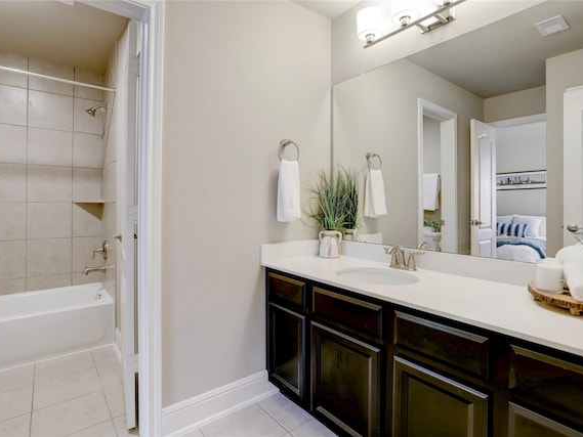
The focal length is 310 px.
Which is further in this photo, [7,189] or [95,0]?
[7,189]

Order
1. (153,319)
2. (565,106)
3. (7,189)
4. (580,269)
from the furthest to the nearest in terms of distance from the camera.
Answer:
(7,189) → (153,319) → (565,106) → (580,269)

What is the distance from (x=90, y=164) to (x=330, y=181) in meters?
2.52

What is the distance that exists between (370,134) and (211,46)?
1090 millimetres

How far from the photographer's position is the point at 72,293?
3.08m

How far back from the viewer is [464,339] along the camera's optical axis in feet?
3.30

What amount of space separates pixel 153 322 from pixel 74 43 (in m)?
2.49

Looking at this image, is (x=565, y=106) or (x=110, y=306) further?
(x=110, y=306)

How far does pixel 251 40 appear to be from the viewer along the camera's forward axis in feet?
6.21

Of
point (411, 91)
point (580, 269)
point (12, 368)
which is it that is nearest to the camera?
point (580, 269)

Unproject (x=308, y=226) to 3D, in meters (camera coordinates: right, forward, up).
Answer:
(0.13, 2.21, -0.06)

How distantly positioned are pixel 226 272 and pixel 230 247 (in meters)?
0.15

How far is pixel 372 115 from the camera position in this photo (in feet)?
6.81

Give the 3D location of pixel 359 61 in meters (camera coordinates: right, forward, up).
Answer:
(0.46, 2.13, 1.07)

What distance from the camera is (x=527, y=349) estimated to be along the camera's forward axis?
0.87 m

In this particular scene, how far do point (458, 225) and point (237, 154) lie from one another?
128 centimetres

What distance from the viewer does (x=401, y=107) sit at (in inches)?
75.3

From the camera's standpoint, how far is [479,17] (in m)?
1.53

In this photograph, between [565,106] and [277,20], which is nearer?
[565,106]

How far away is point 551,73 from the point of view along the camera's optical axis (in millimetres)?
1287

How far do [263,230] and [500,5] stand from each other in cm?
166

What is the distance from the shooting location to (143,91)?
1.55 meters

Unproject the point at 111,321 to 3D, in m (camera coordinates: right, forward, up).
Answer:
(-1.53, 2.73, -0.88)
